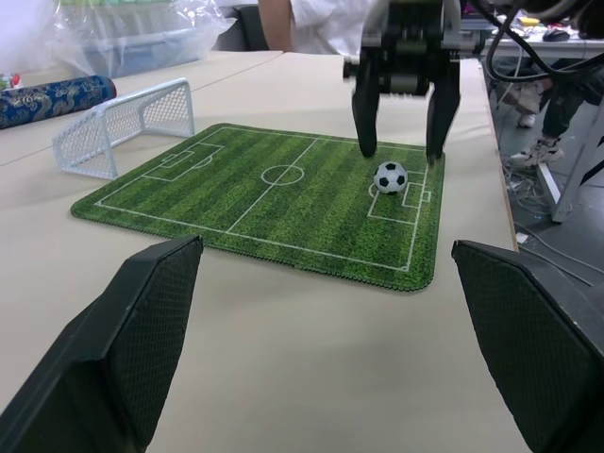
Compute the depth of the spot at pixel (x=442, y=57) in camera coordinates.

approx. 0.229 metres

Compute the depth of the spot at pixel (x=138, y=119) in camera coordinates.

approx. 0.392 metres

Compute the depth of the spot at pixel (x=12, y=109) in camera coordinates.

approx. 0.393 metres

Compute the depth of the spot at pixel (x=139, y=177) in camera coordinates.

approx. 0.288 metres

